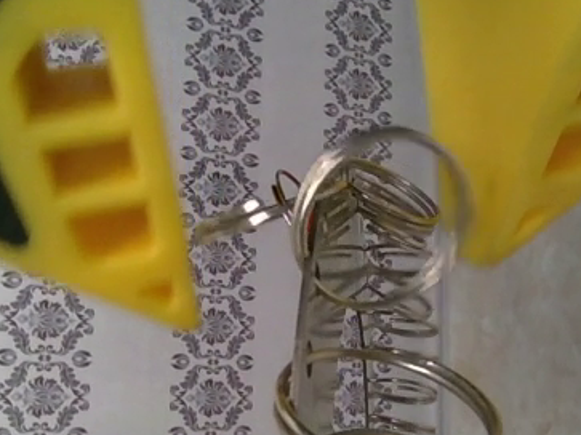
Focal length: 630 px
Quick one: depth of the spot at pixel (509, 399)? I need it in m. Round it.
0.47 m.
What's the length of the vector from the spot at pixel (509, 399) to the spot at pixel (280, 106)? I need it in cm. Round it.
32 cm.
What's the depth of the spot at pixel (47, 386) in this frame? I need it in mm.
478 mm.
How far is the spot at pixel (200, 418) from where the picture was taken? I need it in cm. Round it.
51 cm.
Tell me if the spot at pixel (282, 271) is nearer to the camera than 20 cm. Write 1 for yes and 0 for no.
0
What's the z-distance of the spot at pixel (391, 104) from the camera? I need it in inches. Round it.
25 in.
